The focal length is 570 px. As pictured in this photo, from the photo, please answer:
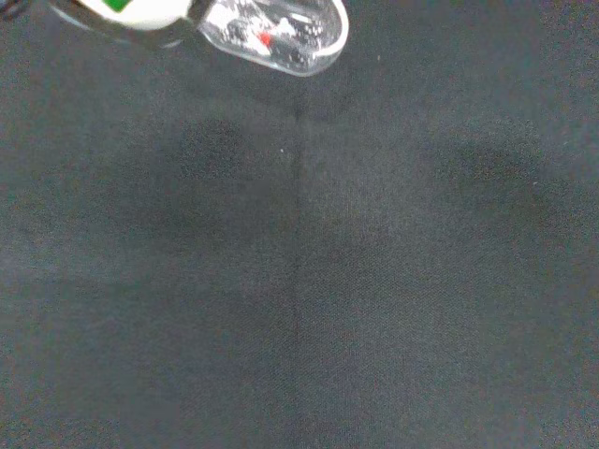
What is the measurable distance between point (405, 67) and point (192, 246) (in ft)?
0.386

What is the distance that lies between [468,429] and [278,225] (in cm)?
9.4

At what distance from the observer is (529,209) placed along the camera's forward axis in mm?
224

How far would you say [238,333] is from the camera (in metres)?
0.191

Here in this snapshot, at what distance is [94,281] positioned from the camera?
0.627ft

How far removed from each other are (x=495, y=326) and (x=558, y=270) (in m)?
0.035

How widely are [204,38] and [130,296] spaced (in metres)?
0.110

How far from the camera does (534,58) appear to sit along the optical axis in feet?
0.828

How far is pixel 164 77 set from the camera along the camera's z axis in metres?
0.224

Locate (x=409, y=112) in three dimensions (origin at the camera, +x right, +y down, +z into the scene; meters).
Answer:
(0.044, -0.046, 0.233)

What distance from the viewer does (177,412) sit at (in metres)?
0.180

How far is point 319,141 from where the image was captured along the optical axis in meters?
0.222

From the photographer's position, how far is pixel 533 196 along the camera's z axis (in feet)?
0.742

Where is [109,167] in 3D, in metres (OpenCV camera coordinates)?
(-0.069, -0.021, 0.207)

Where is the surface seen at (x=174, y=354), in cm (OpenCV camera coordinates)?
(-4.1, 4.2, 18.6)

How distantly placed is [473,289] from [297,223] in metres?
0.068

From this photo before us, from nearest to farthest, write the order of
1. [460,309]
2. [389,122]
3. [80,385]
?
[80,385], [460,309], [389,122]

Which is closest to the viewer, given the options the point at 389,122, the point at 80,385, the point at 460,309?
the point at 80,385

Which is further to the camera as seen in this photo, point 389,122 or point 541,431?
point 389,122

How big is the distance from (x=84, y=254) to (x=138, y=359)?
0.040 m

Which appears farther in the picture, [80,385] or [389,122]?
[389,122]

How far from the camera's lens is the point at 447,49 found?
0.248 meters
